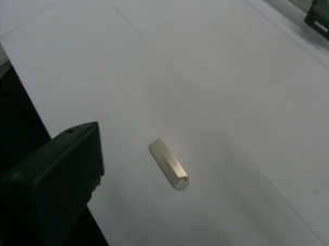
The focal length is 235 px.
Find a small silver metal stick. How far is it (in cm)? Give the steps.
Position in the image: (168, 163)
Edges: (154, 142), (184, 186)
Size in pixels = √((184 - 154)² + (186 - 142)²) = 53 px
Actual size ≈ 3.8 cm
Depth = focal length × actual size / size in pixels = 235 × 3.8 / 53 = 16.8 cm
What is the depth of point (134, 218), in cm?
15.8
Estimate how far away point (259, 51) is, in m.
0.19
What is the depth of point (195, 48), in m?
0.20
